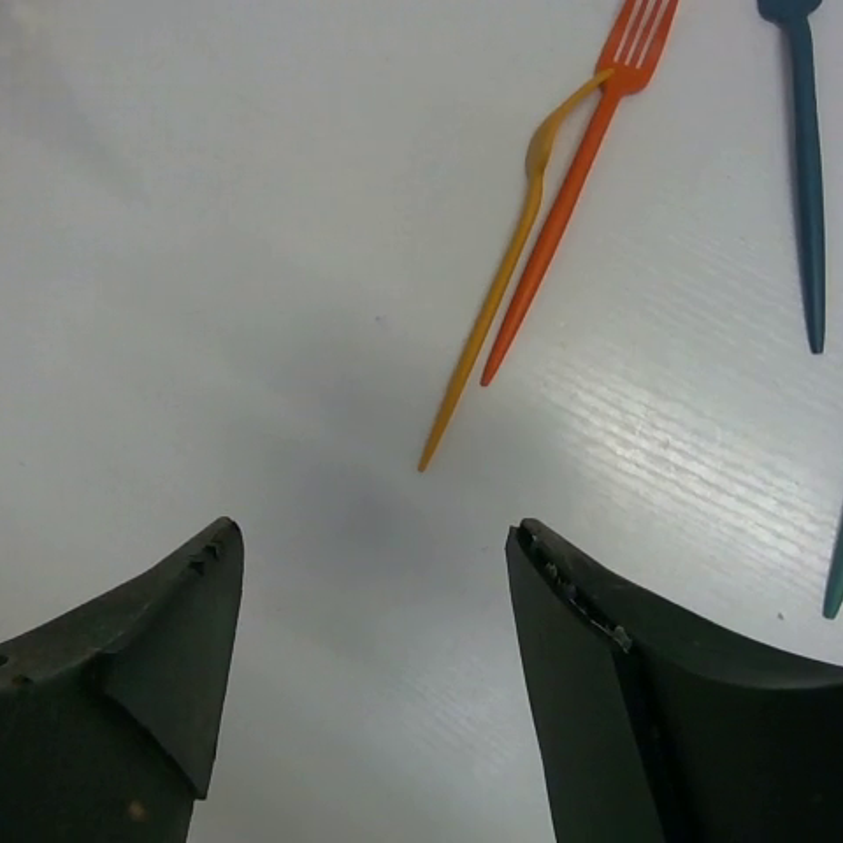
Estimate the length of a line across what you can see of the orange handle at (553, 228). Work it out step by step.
Physical size ≈ 13.1 cm
Endpoints: (484, 385), (615, 88)
Size in pixels = √((615 - 484)² + (385 - 88)²) = 325 px
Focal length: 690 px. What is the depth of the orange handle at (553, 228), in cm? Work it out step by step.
Distance = focal length · physical size / size in pixels = 690 · 13.1 / 325 = 27.8 cm
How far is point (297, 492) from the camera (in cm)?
30.7
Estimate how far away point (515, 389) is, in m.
0.287
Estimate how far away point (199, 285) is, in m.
0.318
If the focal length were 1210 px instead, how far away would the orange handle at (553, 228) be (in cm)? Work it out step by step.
Distance = focal length · physical size / size in pixels = 1210 · 13.1 / 325 = 48.8 cm
